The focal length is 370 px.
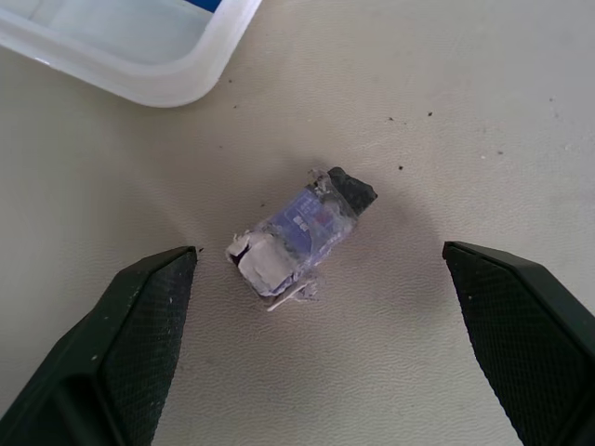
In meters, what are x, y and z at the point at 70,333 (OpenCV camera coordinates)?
(-0.038, 0.019, 0.063)

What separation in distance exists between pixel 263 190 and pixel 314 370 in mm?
51

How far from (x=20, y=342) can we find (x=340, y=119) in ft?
0.35

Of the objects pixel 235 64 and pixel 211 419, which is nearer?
pixel 211 419

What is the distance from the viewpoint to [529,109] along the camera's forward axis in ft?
0.37

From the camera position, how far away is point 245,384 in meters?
0.09

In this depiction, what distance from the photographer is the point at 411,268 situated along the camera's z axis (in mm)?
102

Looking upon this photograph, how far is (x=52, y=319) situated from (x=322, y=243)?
0.07 m

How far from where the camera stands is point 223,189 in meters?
0.10

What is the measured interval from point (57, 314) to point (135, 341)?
0.148 ft

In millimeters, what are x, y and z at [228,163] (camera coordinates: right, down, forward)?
(-19, -17, 106)

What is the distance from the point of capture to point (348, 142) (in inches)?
4.28

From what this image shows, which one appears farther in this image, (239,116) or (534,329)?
(239,116)

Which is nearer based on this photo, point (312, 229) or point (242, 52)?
point (312, 229)

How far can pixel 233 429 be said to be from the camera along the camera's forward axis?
91mm

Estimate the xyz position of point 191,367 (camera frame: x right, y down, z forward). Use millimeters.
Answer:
(-26, 37, 94)

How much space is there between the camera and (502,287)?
74mm

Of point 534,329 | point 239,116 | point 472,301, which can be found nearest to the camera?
point 534,329

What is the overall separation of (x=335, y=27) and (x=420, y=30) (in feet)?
0.09

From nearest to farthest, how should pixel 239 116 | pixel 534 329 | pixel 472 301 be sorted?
pixel 534 329, pixel 472 301, pixel 239 116

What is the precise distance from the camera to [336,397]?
9.5 cm

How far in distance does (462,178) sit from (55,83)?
0.402 feet

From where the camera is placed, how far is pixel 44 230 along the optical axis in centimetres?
9.8
